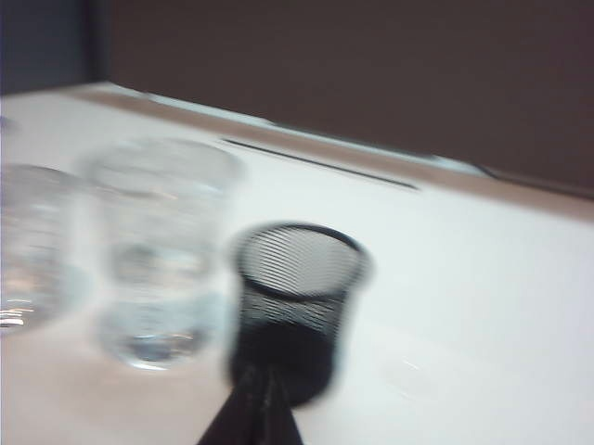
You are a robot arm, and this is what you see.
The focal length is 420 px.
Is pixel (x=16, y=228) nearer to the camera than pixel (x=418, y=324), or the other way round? pixel (x=16, y=228)
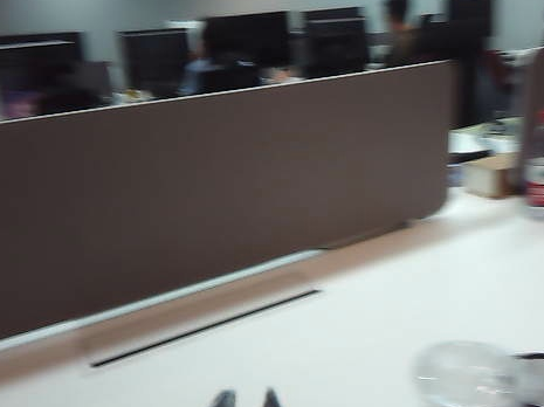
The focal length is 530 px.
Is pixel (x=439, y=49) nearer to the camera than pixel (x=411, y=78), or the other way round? pixel (x=411, y=78)
